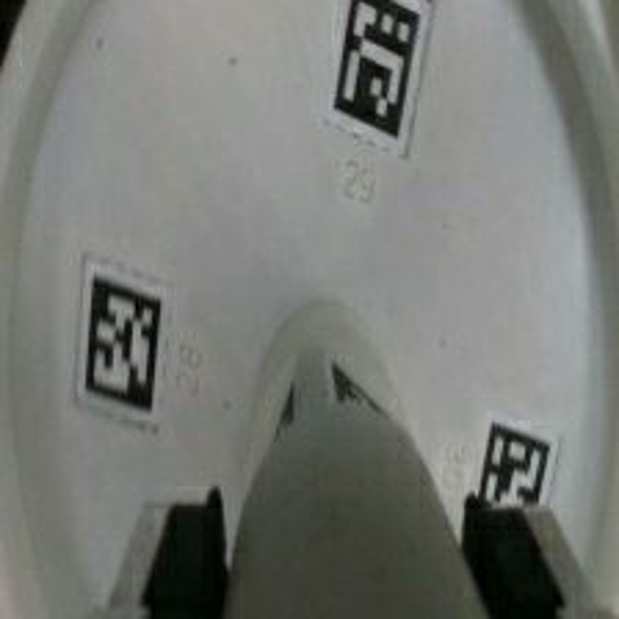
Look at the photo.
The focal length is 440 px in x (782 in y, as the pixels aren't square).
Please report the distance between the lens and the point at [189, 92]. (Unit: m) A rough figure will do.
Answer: Looks like 0.13 m.
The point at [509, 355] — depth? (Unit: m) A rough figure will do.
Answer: It's 0.14 m away.
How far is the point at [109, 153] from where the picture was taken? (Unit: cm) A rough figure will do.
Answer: Roughly 13 cm.
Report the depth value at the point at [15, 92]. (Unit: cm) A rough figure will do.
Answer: It's roughly 12 cm from the lens.
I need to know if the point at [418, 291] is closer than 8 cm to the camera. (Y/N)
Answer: N
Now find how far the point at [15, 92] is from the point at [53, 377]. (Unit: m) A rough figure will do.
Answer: Around 0.05 m.
